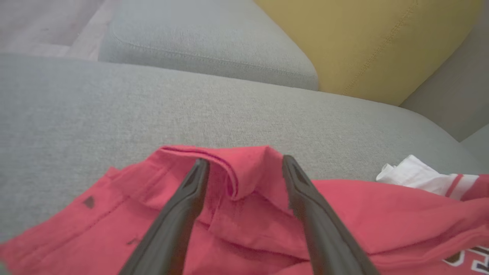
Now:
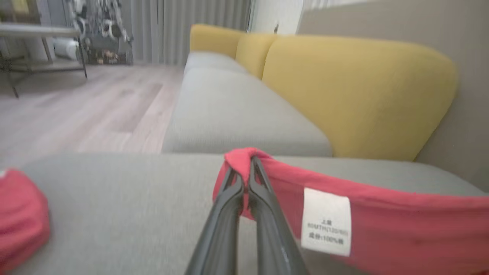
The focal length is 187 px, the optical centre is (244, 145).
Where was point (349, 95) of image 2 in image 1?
[353, 15]
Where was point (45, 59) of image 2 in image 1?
out of view
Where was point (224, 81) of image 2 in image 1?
out of view
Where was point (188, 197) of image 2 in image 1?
[105, 120]
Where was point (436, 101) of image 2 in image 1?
[447, 37]
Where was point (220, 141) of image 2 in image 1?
[179, 54]
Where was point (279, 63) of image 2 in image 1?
out of view
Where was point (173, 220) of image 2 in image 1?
[66, 157]
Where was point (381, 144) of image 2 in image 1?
[375, 83]
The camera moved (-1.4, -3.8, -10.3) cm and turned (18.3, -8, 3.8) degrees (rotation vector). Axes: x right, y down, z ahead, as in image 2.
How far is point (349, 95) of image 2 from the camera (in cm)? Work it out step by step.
Match in image 1: (353, 15)
Lens distortion: too large to triangulate
Depth ≈ 64.3 cm
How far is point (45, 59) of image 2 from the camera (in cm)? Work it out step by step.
Match in image 1: out of view, so can't triangulate
Depth ≈ 216.8 cm
